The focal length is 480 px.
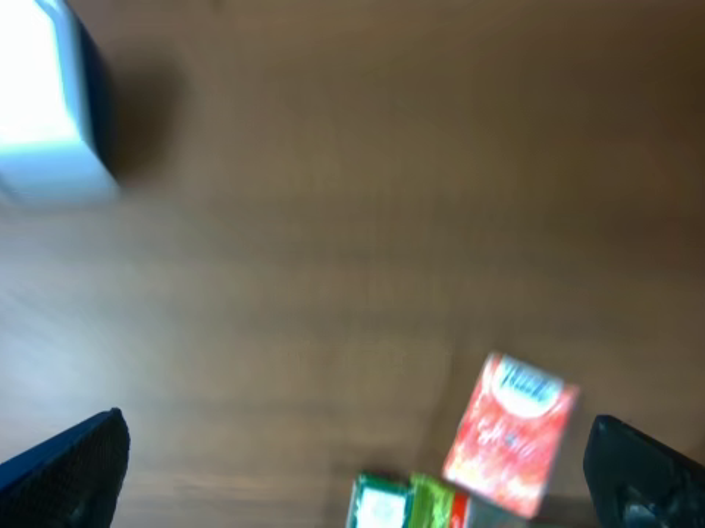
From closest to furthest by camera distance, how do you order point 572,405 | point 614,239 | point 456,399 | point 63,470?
1. point 63,470
2. point 572,405
3. point 456,399
4. point 614,239

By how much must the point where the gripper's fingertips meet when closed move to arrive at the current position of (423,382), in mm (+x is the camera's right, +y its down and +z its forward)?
(44, 39, 203)

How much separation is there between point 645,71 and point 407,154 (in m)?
0.20

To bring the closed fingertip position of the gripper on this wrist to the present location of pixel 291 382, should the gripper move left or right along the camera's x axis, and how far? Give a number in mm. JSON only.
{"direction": "left", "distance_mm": 39}

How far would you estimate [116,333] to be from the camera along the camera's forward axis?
1.019 ft

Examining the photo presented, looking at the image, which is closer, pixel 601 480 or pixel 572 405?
pixel 601 480

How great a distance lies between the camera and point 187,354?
0.31m

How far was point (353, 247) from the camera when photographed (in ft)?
1.06

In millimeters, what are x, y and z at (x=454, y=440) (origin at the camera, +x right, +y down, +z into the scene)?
(62, 107, 287)

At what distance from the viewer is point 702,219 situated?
32.4 cm

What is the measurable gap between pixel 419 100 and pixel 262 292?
183 millimetres

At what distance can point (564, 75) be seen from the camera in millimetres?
359

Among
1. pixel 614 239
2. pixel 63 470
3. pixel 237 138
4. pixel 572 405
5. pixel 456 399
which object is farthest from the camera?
pixel 237 138

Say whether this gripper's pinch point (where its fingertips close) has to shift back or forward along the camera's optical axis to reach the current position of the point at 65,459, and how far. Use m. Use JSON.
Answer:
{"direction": "back", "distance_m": 0.019}

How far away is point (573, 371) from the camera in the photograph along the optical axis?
0.30m

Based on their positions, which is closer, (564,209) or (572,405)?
(572,405)

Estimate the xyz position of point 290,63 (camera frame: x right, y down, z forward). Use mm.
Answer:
(-48, -155, 367)

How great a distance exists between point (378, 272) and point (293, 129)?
0.12 m

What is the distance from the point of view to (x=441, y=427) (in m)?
0.29

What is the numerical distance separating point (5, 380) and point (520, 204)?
359 millimetres

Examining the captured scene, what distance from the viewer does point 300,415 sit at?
0.29 meters

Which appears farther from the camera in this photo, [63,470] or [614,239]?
[614,239]

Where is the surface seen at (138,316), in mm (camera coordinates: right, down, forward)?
(-140, 34, 314)

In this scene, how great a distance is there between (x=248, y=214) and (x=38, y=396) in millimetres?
176

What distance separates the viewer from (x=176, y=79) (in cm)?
36.5

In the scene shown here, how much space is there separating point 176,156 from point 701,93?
15.48 inches

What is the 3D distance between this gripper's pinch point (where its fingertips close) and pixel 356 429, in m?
0.21
